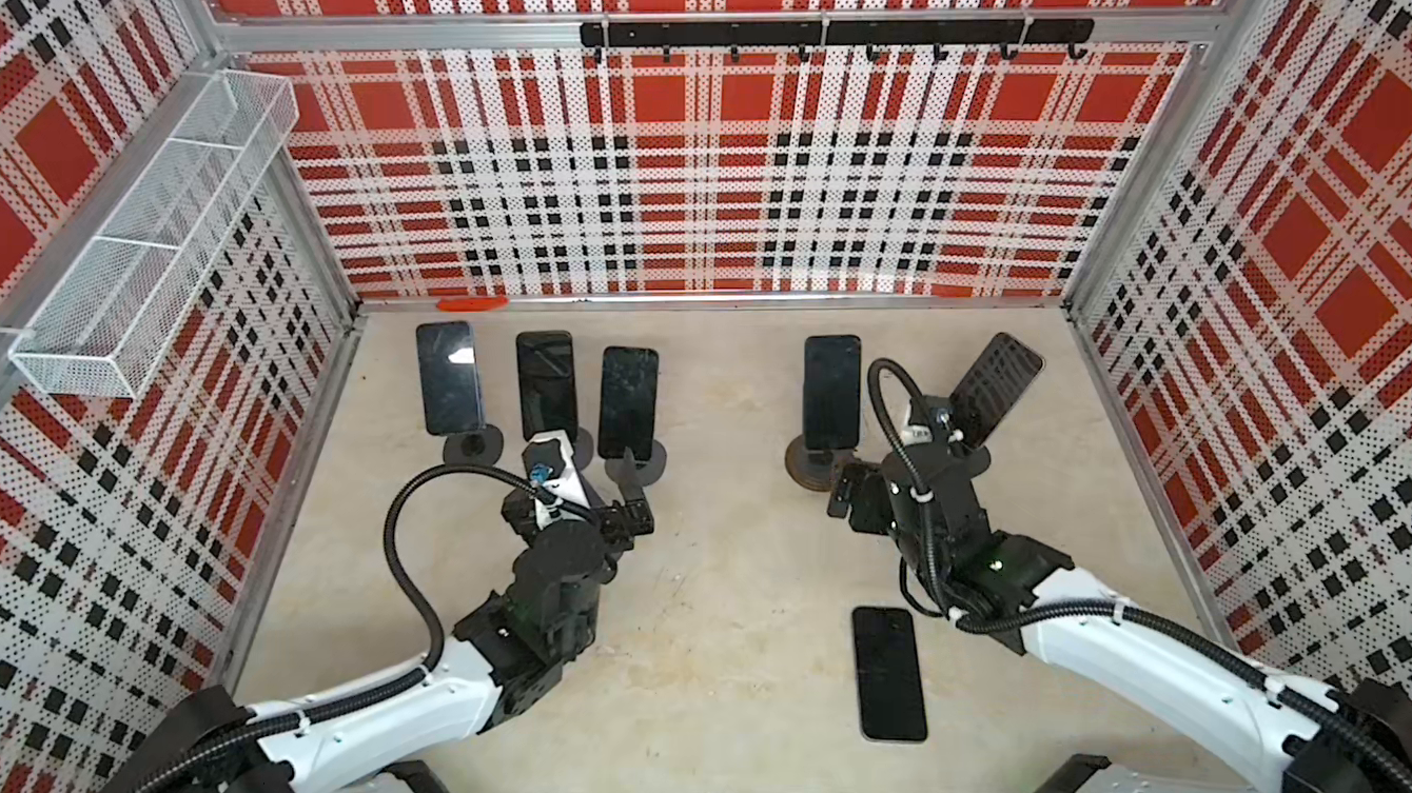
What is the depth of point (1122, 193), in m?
1.101
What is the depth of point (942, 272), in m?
1.260
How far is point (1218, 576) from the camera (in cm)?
96.4
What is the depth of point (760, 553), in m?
0.964
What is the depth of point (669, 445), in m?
1.070
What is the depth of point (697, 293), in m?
1.293
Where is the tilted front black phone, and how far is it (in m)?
(890, 694), 0.843 m
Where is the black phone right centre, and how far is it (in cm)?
(820, 355), 93.8 cm
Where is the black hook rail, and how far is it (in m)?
(1007, 34), 0.894 m
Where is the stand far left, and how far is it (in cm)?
(467, 452), 105.2 cm
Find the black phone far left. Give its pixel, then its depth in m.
(439, 342), 0.994 m
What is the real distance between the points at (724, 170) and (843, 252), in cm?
25.6
